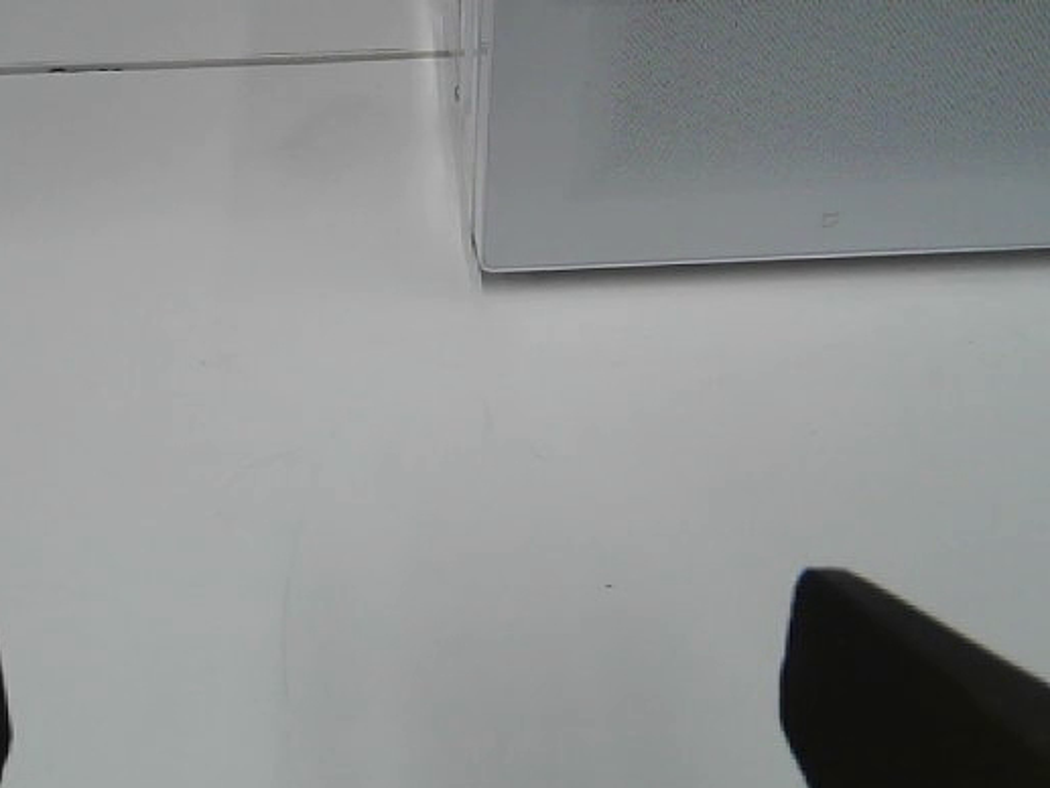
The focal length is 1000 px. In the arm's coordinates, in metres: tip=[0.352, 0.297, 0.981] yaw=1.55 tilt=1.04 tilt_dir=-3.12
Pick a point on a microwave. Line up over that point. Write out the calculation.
Microwave: at (632, 130)
Where the gripper would land: below the picture
Offset right in the picture ~ 0.104 m
Offset up in the picture ~ 0.364 m
Picture right, in the arm's axes = (cos(yaw), sin(yaw)) = (cos(1.55), sin(1.55)) = (0.021, 1.000)
Picture up, in the arm's axes = (-sin(yaw), cos(yaw)) = (-1.000, 0.021)
Move = offset right * picture right + offset up * picture up = 0.104 * (0.021, 1.000) + 0.364 * (-1.000, 0.021) = (-0.362, 0.112) m
New position = tip + move = (0.352, 0.297) + (-0.362, 0.112) = (-0.010, 0.409) m
Distance to move = sqrt((-0.362)**2 + 0.112**2) = 0.379 m
Lined up before moving (within 0.02 m)? 0.379 >= 0.02, so no
